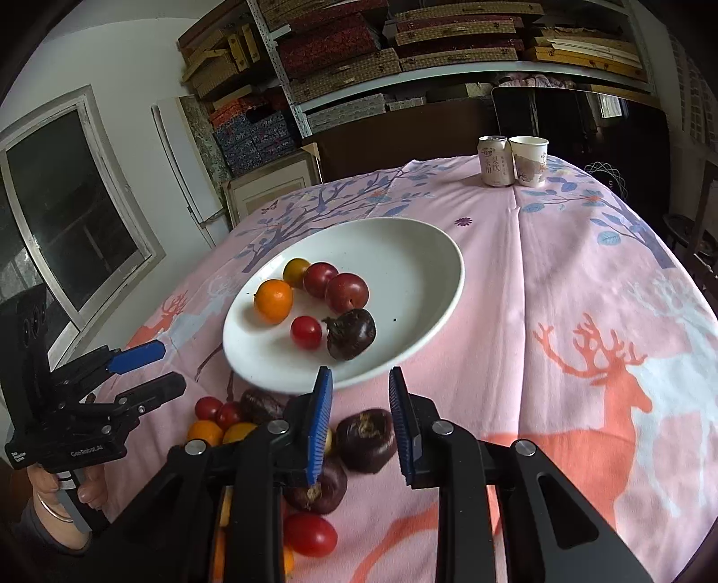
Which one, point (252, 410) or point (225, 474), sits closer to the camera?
point (225, 474)

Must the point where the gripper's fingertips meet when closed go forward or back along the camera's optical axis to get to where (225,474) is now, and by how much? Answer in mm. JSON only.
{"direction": "back", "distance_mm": 69}

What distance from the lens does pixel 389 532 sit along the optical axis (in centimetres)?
11.9

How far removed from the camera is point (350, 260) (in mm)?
347

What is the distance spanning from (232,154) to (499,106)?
1.499 metres

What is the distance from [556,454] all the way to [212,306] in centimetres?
45.9

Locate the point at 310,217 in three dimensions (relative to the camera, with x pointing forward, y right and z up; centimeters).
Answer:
(55.3, -10.6, 18.6)

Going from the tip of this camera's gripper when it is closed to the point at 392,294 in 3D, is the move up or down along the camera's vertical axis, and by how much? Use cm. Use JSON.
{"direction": "up", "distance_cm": 4.8}

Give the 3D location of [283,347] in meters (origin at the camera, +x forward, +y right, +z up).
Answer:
(0.267, -0.078, -0.041)

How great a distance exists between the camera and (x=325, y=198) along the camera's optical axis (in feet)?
2.069

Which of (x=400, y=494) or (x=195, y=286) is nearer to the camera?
(x=400, y=494)

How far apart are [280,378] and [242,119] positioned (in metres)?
1.667

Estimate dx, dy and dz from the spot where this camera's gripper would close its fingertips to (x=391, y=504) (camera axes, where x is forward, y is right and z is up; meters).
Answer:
(0.005, 0.017, -0.082)

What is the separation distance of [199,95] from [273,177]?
823mm

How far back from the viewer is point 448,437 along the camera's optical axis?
68 millimetres

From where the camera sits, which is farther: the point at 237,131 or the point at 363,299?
the point at 237,131

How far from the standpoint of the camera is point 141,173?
966 millimetres

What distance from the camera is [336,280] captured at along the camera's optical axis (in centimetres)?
25.8

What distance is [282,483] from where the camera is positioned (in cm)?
6.2

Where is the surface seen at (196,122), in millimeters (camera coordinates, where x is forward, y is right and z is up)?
(1179, -1001, 1116)

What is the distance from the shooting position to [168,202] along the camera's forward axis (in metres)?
1.155

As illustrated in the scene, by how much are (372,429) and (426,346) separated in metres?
0.089

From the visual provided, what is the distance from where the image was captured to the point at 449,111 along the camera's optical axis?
36.52 inches

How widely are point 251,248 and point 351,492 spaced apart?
1.641ft

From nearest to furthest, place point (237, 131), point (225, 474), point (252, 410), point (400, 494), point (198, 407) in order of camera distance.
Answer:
1. point (225, 474)
2. point (400, 494)
3. point (252, 410)
4. point (198, 407)
5. point (237, 131)

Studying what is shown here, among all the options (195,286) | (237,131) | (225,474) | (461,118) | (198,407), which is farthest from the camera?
(237,131)

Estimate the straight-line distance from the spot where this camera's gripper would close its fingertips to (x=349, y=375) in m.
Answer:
0.082
